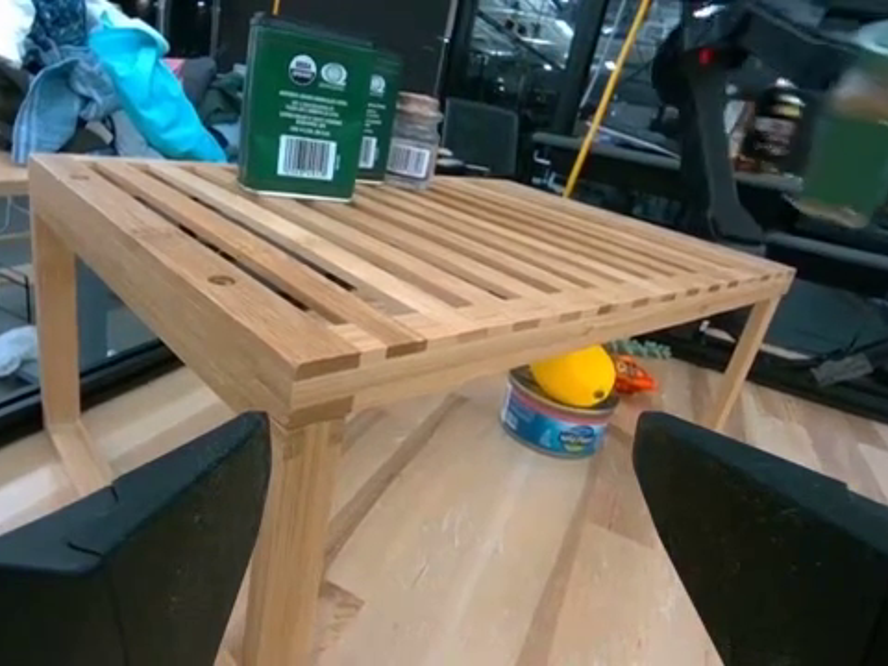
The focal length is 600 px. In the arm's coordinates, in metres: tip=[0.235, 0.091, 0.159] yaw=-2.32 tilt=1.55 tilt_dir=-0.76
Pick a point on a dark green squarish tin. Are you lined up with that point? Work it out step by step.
Dark green squarish tin: at (308, 76)
Spot straight below the gripper: below the picture
Error right in the picture ≈ -0.061 m
Error up in the picture ≈ 0.217 m
Picture right, in the arm's axes = (cos(yaw), sin(yaw)) = (cos(-2.32), sin(-2.32)) = (-0.681, -0.732)
Picture up, in the arm's axes = (-sin(yaw), cos(yaw)) = (0.732, -0.681)
Move = error right × picture right + error up × picture up = -0.061 × (-0.681, -0.732) + 0.217 × (0.732, -0.681) = (0.200, -0.103) m
Goal = tip + move = (0.235, 0.091) + (0.200, -0.103) = (0.435, -0.012) m
Length of the move = √(0.200² + (-0.103)²) = 0.225 m
Lined up (within 0.02 m)? 0.225 ≥ 0.02, so no
